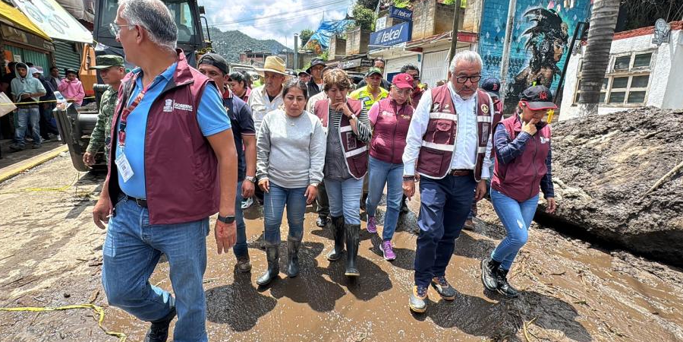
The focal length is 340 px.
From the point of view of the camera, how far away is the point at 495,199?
121 inches

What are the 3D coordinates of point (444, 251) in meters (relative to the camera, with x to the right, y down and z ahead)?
(0.92, 0.72, 3.05)

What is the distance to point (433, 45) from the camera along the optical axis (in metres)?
16.4

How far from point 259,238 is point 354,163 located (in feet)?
5.48

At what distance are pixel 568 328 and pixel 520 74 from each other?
640 inches

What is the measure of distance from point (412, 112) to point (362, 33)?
23843 mm

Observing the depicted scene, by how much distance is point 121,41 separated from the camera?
1660 mm

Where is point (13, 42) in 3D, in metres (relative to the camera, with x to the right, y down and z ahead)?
(-8.84, -3.46, 9.15)

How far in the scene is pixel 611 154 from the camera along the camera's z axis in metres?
4.36

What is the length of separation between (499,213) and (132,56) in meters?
2.96

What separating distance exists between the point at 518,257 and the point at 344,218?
2.05 metres

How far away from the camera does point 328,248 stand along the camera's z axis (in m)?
3.92

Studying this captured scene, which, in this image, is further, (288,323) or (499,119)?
(499,119)

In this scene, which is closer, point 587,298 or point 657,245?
point 587,298

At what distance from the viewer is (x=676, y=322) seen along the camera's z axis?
2.78 metres

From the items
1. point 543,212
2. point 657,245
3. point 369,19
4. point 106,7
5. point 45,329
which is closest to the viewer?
point 45,329

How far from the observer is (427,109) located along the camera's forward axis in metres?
2.84

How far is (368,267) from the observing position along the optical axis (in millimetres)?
3507

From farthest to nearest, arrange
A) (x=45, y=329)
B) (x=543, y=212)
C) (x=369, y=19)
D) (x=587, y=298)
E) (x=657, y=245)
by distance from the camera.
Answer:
(x=369, y=19) → (x=543, y=212) → (x=657, y=245) → (x=587, y=298) → (x=45, y=329)

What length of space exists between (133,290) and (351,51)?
27.2 m

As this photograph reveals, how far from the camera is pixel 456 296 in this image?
305cm

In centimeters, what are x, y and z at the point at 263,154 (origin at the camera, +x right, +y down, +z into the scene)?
(-68, -14, 295)
